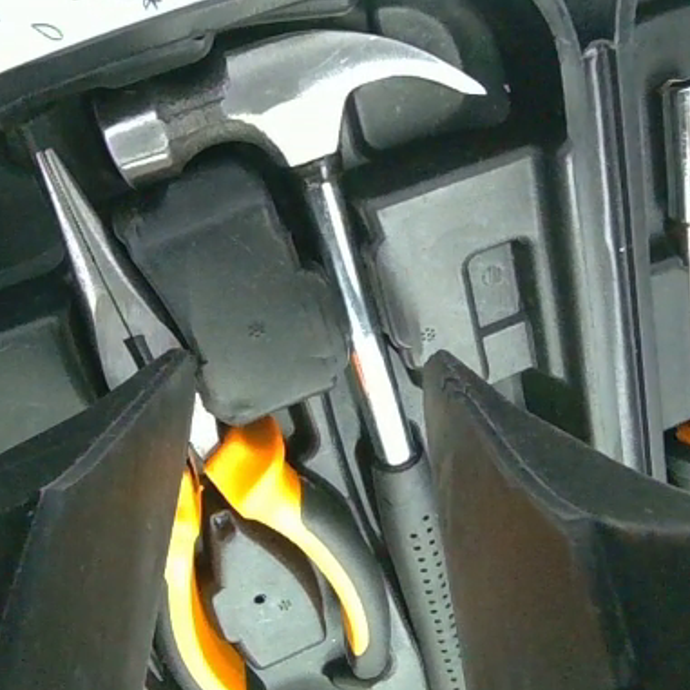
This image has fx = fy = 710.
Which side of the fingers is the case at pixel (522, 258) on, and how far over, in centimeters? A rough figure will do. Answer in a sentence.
The left/right gap between the gripper fingers and the case at pixel (522, 258) measures 5 centimeters right.
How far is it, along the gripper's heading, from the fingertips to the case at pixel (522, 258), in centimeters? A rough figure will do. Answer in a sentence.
The forward distance from the fingertips along the approach axis to the case at pixel (522, 258) is 2 centimeters.
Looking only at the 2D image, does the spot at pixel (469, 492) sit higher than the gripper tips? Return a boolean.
False.
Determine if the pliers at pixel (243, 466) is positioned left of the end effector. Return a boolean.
true
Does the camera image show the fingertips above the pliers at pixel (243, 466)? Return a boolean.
True.
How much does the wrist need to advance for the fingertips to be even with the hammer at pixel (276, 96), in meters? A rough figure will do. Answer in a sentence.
The forward distance from the fingertips along the approach axis to the hammer at pixel (276, 96) is 0.03 meters.
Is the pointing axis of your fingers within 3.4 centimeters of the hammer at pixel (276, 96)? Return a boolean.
false
